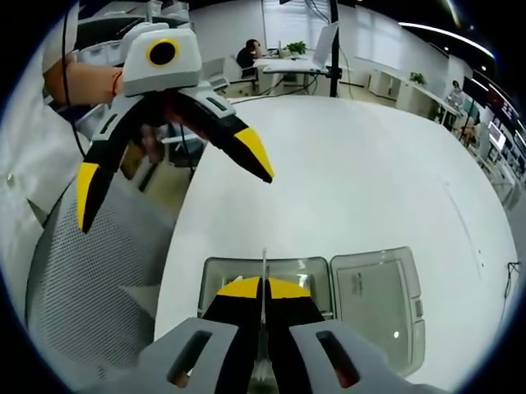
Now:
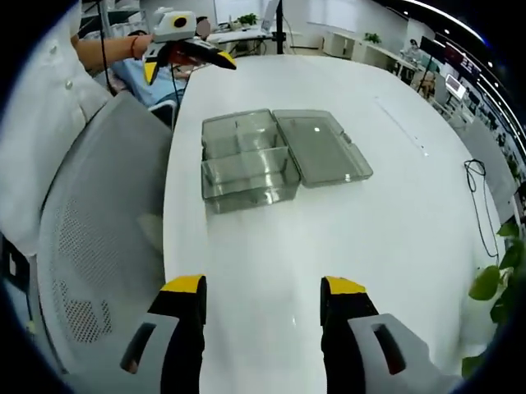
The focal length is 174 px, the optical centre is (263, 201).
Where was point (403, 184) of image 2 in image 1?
[447, 340]
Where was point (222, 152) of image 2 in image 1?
hidden
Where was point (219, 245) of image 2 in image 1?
out of view
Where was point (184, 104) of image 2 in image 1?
[201, 168]
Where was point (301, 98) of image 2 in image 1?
[369, 192]
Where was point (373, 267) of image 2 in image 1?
out of view
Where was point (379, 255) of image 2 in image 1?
out of view
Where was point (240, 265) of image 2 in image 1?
out of view
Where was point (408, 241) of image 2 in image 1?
out of view
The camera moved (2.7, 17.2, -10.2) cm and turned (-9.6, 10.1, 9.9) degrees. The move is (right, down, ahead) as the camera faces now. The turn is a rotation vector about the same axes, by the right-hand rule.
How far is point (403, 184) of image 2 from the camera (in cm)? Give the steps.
In image 1: (447, 340)
Lens distortion: too large to triangulate
Depth ≈ 24.2 cm
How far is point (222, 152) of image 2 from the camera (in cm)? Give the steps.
In image 1: hidden, so can't triangulate
Depth ≈ 27.4 cm
